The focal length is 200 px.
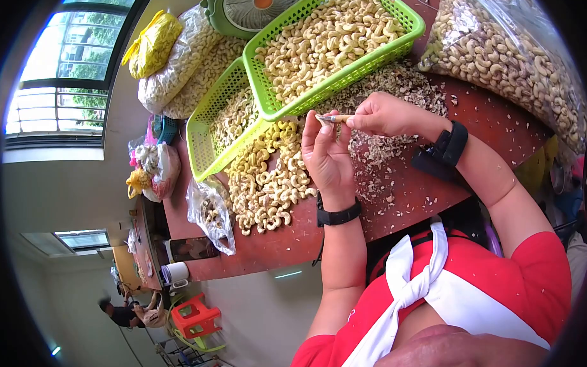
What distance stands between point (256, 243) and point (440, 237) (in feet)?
1.41

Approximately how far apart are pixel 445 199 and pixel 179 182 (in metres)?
0.95

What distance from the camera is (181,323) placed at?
4.326 ft

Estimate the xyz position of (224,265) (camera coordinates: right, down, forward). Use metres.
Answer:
(-0.242, 0.284, 0.605)

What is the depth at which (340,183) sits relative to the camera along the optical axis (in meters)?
0.28

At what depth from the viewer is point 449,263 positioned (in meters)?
0.16

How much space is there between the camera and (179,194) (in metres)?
0.81

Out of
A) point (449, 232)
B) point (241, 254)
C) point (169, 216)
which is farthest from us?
point (169, 216)

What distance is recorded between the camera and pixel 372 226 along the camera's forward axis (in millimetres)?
327

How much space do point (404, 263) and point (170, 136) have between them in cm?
101.7

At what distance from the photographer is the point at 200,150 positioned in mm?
589

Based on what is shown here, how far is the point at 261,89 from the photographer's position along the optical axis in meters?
0.38

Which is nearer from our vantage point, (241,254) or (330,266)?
(330,266)

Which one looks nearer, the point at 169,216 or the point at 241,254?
the point at 241,254

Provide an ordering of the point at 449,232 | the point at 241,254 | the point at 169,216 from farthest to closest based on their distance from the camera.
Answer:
the point at 169,216 > the point at 241,254 > the point at 449,232

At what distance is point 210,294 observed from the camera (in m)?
1.75

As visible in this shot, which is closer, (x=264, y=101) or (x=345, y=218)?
(x=345, y=218)

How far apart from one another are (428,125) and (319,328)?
1.027 ft

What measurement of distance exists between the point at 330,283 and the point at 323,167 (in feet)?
0.69

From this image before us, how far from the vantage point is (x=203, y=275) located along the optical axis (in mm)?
708

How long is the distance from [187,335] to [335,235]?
225.6 cm

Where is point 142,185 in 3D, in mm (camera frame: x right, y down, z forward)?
(-670, 5, 674)

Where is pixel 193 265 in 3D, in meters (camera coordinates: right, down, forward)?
(-0.459, 0.372, 0.753)
